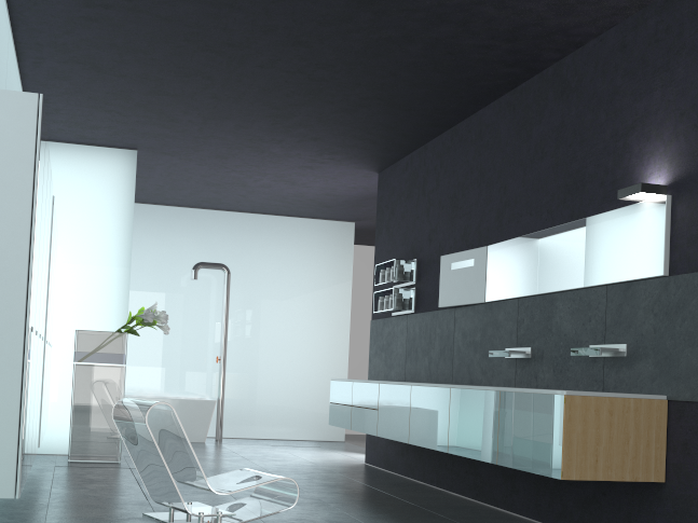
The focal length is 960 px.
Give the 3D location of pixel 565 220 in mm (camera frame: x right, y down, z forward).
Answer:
(1720, -318, 7750)

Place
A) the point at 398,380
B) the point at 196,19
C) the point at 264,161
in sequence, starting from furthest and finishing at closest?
the point at 264,161 > the point at 398,380 > the point at 196,19

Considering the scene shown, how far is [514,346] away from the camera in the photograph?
838 cm

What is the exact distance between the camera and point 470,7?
7057 millimetres

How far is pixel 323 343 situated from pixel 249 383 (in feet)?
4.70

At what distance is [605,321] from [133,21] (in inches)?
168

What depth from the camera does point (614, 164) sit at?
714 cm

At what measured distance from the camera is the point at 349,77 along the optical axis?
8.74 m

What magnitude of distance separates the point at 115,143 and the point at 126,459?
3.80 meters

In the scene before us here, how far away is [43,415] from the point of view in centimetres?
883

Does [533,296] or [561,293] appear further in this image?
[533,296]

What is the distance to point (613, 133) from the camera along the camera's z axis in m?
7.20

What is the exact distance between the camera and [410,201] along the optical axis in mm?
11378

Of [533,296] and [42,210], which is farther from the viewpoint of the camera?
[533,296]

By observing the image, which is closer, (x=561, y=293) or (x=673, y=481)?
(x=673, y=481)

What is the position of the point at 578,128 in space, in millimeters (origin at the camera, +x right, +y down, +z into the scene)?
(1794, -1029, 7696)

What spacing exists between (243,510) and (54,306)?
476 cm

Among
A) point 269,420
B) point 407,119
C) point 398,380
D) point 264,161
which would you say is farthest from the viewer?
point 269,420

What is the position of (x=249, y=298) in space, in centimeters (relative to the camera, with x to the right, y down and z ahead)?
(-166, 61, 1592)

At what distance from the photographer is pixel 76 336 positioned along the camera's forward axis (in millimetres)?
10625

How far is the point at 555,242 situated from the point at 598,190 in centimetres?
65

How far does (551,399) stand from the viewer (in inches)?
242

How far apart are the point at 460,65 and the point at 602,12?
4.97 feet
